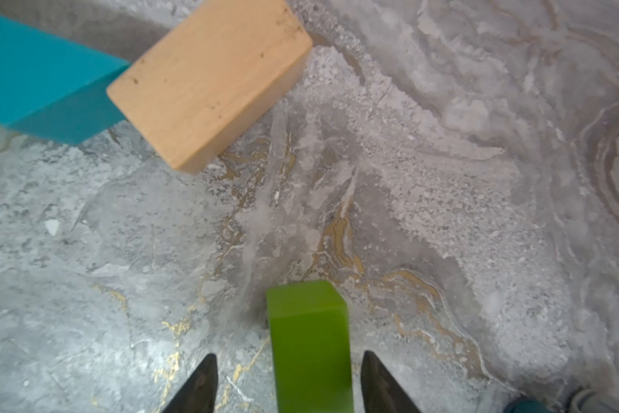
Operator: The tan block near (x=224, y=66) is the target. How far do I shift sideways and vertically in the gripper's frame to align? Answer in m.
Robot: Left: 0.022 m; up: 0.093 m.
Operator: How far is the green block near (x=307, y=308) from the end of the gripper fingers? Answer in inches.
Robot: 0.9 in.
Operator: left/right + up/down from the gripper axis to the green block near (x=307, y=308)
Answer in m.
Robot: Right: 0.005 m; up: 0.022 m.
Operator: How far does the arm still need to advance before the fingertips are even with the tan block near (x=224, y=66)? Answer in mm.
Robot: 30 mm.
